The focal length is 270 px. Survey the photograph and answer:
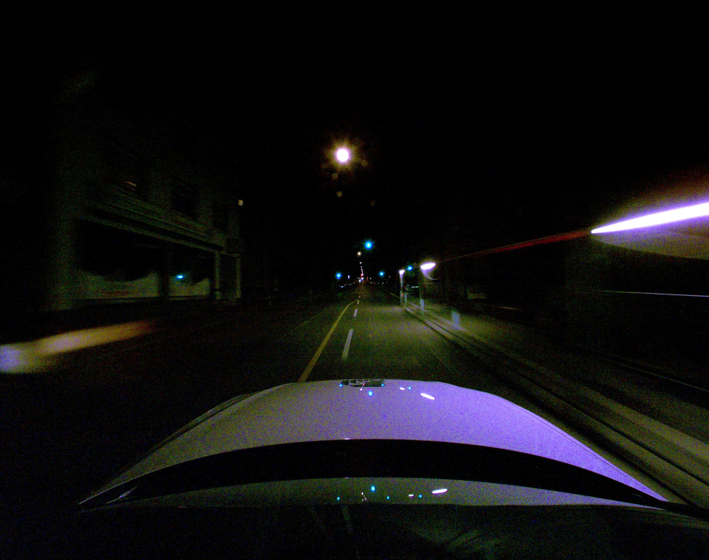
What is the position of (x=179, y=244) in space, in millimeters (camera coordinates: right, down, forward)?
(-8003, -1513, 11816)

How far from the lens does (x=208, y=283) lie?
14080 mm

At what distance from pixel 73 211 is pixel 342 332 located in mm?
8344

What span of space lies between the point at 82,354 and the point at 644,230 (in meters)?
26.5

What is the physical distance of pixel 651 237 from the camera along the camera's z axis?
644 inches

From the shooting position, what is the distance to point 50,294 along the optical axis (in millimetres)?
6929

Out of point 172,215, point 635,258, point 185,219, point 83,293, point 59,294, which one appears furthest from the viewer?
point 635,258

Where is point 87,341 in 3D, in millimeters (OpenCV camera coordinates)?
(-7724, 1759, 7532)

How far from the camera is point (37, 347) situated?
6.68m

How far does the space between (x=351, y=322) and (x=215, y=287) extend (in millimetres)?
9052

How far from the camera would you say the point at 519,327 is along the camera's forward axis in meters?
7.71

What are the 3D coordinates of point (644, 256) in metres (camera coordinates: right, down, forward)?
(17.48, -1.31, 16.24)

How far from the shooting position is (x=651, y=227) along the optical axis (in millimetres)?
16349

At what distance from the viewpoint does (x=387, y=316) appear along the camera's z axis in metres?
11.2

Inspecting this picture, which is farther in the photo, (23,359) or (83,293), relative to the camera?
(83,293)

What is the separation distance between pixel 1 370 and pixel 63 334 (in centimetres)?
228

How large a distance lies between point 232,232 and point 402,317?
40.0 ft

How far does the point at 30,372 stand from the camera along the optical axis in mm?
4934

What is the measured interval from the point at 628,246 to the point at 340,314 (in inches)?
722

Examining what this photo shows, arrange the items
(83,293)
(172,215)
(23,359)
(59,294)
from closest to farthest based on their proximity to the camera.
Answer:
1. (23,359)
2. (59,294)
3. (83,293)
4. (172,215)

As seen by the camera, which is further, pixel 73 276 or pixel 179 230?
pixel 179 230

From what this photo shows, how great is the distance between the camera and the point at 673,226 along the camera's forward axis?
53.5ft

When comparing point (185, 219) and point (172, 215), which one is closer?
point (172, 215)
